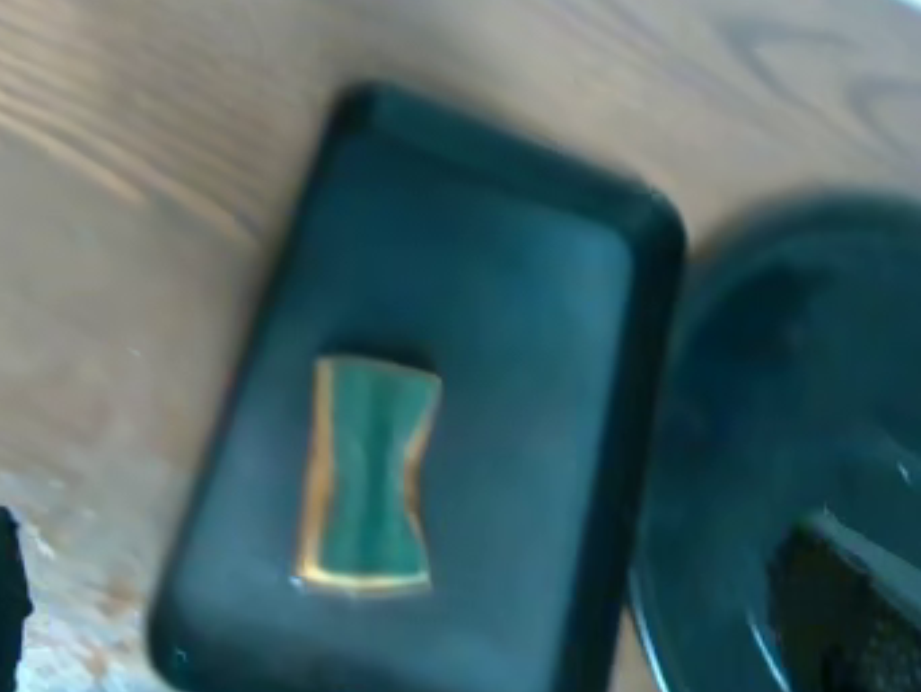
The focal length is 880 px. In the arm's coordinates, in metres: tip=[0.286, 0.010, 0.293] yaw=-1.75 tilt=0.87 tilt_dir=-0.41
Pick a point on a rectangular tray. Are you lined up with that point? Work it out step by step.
Rectangular tray: at (480, 259)
Where the gripper would land if lowered straight down: (205, 587)
Gap right in the picture ≈ 0.121 m
Gap up in the picture ≈ 0.156 m
Picture right, in the arm's axes = (cos(yaw), sin(yaw)) = (cos(-1.75), sin(-1.75)) = (-0.178, -0.984)
Picture up, in the arm's axes = (-sin(yaw), cos(yaw)) = (0.984, -0.178)
Move = gap right × picture right + gap up × picture up = 0.121 × (-0.178, -0.984) + 0.156 × (0.984, -0.178) = (0.132, -0.147) m
Goal = tip + move = (0.286, 0.010) + (0.132, -0.147) = (0.418, -0.137) m
Length of the move = √(0.132² + (-0.147)²) = 0.198 m
Lined up (within 0.02 m)? 0.198 ≥ 0.02, so no
